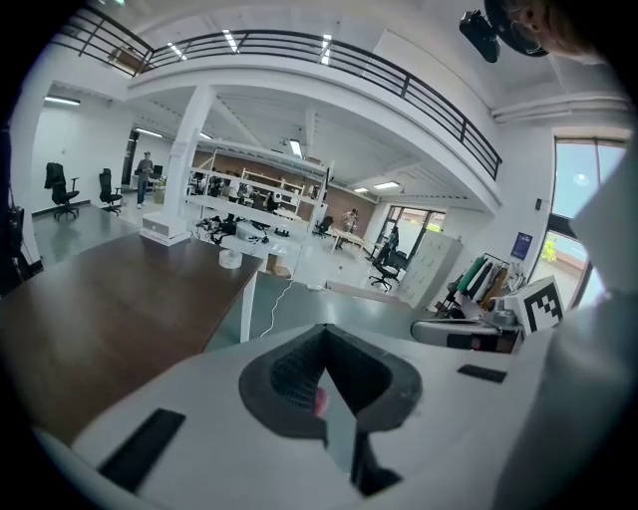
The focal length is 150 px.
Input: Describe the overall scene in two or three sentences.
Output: A fisheye view shows a bright, open workspace with white walls and an upper level edged by a dark railing. A brown table stands on the left, with office chairs, shelving and a few people further back. A dark gripper is in the foreground, and clothes hang on a rack near the windows on the right.
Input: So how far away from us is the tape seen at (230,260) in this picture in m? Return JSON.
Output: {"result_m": 0.64}
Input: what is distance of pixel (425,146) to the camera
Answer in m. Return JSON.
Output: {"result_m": 1.59}
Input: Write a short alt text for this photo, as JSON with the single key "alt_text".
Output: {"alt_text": "Fisheye view of a bright two-level workspace with a dark gripper in the foreground"}
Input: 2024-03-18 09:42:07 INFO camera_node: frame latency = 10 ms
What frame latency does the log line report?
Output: 10 ms
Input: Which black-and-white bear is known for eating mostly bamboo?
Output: The giant panda
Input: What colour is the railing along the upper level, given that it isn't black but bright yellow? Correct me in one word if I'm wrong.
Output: Black
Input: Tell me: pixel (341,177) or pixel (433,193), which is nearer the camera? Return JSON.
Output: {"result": "pixel (433,193)"}
